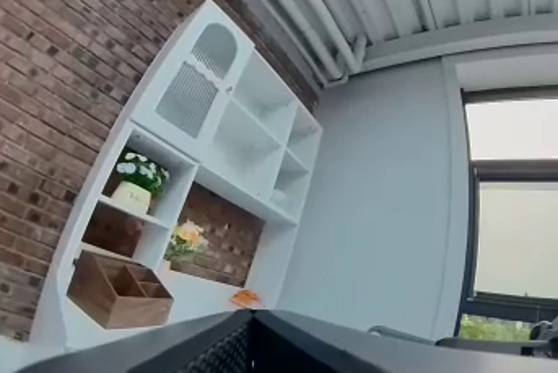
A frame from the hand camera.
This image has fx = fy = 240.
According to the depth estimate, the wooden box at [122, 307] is 43.1 centimeters from the camera.
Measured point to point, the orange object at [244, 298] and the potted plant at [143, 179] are 82.9 centimeters apart.
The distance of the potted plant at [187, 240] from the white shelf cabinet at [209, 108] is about 51.0 centimeters.
